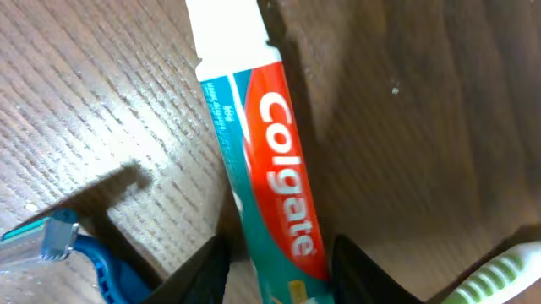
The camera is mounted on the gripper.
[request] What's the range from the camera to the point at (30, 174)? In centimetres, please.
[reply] Looks like 8.6 cm.
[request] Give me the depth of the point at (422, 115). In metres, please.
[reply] The point at (422, 115) sits about 0.093 m away.
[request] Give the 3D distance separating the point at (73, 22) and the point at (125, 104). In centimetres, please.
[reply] Close to 2.6 cm.
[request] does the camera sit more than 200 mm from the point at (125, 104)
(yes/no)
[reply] no
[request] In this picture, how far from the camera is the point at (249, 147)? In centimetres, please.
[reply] Approximately 7.3 cm.
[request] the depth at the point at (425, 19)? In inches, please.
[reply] I'd estimate 3.3 in.
